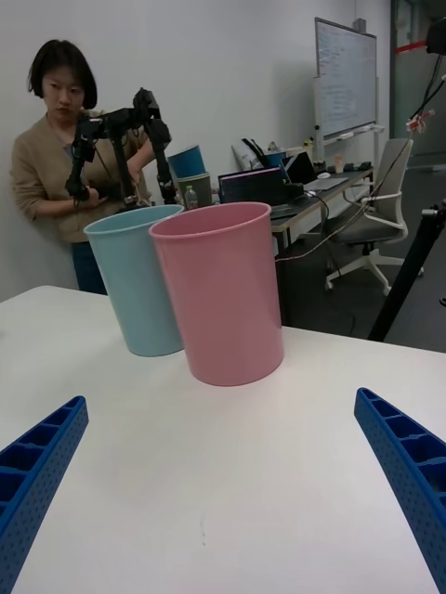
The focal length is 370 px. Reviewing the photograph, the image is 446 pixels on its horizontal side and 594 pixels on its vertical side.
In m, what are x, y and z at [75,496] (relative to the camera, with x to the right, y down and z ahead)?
(-0.149, 0.205, 0.376)

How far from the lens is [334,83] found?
323.0 centimetres

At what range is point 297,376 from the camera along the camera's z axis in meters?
0.493

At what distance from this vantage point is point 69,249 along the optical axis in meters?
1.637

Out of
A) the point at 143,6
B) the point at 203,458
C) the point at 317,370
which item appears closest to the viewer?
the point at 203,458

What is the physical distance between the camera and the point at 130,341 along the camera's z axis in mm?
609

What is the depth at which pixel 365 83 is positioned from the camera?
3746 millimetres

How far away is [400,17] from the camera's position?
469.4 cm

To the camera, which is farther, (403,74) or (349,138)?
(403,74)

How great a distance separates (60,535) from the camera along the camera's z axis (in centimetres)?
33.9

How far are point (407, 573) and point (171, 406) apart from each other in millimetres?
302

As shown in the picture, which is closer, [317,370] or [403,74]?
[317,370]

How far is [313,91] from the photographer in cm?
312.4

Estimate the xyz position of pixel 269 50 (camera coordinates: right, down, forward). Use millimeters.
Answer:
(385, -1896, 2742)

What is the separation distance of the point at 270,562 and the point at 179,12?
2.554 m

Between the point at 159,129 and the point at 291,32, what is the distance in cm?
261.2

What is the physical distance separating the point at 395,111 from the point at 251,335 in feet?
18.258

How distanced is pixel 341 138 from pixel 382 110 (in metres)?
1.703

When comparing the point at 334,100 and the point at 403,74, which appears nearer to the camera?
the point at 334,100

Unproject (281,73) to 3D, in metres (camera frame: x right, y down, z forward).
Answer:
(0.490, -1.793, 2.863)

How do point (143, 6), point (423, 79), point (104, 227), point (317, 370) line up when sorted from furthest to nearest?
point (423, 79), point (143, 6), point (104, 227), point (317, 370)

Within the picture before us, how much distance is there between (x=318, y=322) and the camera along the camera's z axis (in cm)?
211.2

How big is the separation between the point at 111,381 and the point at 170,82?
201.5 cm
